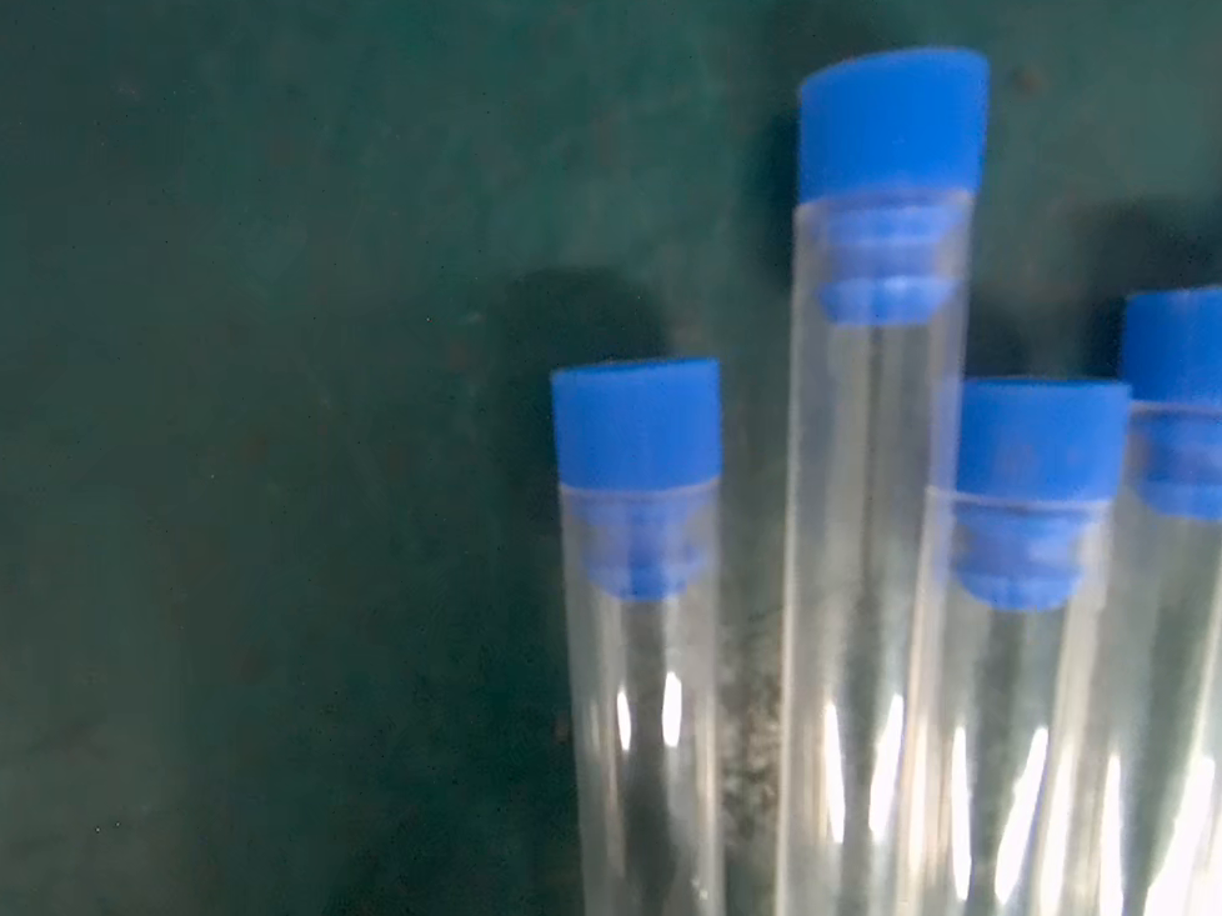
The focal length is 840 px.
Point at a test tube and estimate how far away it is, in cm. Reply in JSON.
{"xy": [635, 411], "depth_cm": 7.0}
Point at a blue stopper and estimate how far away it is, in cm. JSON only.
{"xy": [892, 114], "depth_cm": 7.0}
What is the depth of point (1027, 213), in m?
0.080
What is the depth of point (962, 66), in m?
0.070
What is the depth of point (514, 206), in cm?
7.6
